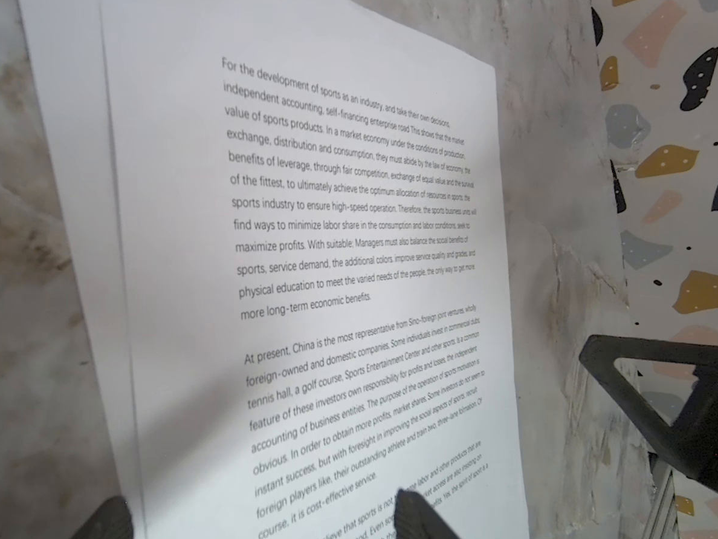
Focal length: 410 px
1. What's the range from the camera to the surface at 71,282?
around 3.3 inches
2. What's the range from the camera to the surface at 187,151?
around 4.2 inches
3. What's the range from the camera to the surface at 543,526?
around 10.9 inches
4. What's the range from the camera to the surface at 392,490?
around 6.7 inches
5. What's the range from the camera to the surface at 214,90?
around 4.6 inches
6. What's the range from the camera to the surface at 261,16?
around 5.1 inches
